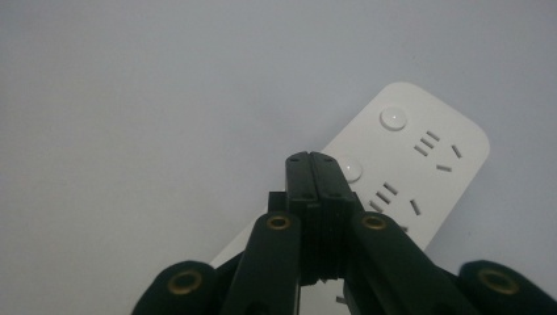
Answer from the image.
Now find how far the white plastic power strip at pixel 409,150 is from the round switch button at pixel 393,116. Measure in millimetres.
21 mm
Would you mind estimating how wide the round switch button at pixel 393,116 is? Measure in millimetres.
15 mm
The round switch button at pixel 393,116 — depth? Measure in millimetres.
157 mm
